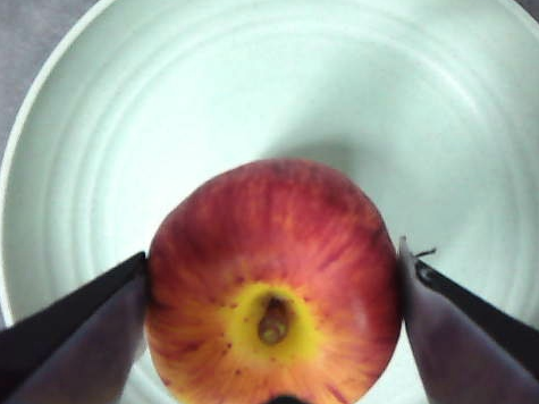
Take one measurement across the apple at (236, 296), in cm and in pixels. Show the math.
Real size ≈ 5.8 cm
Endpoints: (150, 309), (394, 274)
Size in the image = √((394 − 150)² + (309 − 274)²) = 246 px
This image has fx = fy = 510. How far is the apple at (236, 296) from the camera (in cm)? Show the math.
Depth = focal length × real size ÷ size in the image = 510 × 5.8 ÷ 246 = 12.0 cm
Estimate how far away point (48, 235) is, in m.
0.18
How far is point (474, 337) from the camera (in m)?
0.09
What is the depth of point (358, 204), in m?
0.12
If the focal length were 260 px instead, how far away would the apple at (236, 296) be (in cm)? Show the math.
Depth = focal length × real size ÷ size in the image = 260 × 5.8 ÷ 246 = 6.1 cm
